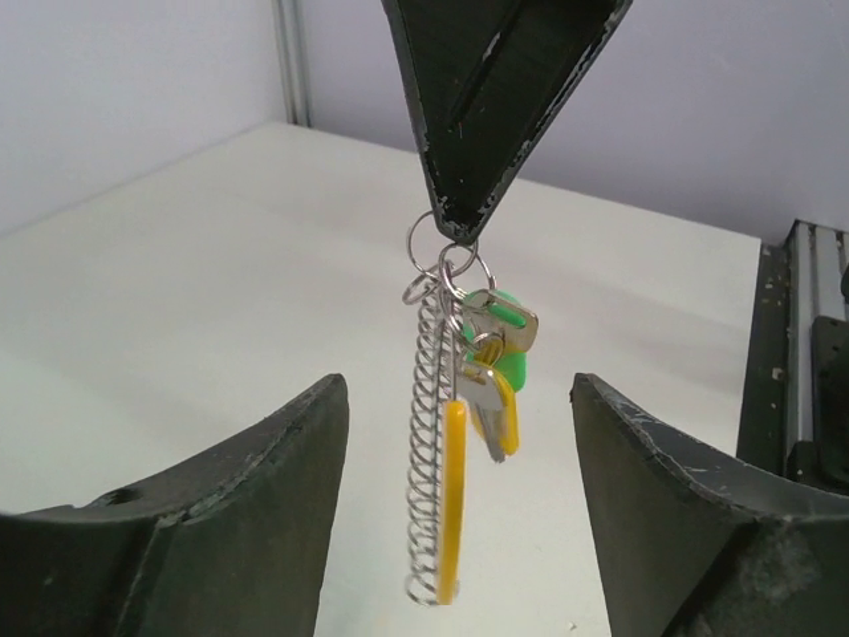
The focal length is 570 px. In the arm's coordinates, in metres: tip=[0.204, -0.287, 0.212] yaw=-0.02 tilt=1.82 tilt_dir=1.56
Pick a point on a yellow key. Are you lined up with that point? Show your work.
Yellow key: pixel (504, 405)
Spot straight below the gripper: (457, 434)
Error right in the picture ≈ 0.015 m
Error up in the picture ≈ 0.013 m
Picture right, in the arm's axes = (cos(yaw), sin(yaw)) = (cos(-0.02), sin(-0.02)) = (1.000, -0.020)
Picture up, in the arm's axes = (-sin(yaw), cos(yaw)) = (0.020, 1.000)
Move = error right * picture right + error up * picture up = 0.015 * (1.000, -0.020) + 0.013 * (0.020, 1.000) = (0.015, 0.013) m
Target = tip + move = (0.204, -0.287) + (0.015, 0.013) = (0.219, -0.274) m
Length of the move = sqrt(0.015^2 + 0.013^2) = 0.01985 m
Lined up (within 0.02 m)? 0.01985 < 0.02, so yes
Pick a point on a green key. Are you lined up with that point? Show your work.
Green key: pixel (514, 370)
Spot straight below the gripper: (457, 434)
Error right in the picture ≈ 0.018 m
Error up in the picture ≈ 0.021 m
Picture right, in the arm's axes = (cos(yaw), sin(yaw)) = (cos(-0.02), sin(-0.02)) = (1.000, -0.020)
Picture up, in the arm's axes = (-sin(yaw), cos(yaw)) = (0.020, 1.000)
Move = error right * picture right + error up * picture up = 0.018 * (1.000, -0.020) + 0.021 * (0.020, 1.000) = (0.018, 0.021) m
Target = tip + move = (0.204, -0.287) + (0.018, 0.021) = (0.222, -0.266) m
Length of the move = sqrt(0.018^2 + 0.021^2) = 0.028 m
Lined up (within 0.02 m)? 0.028 >= 0.02, so no
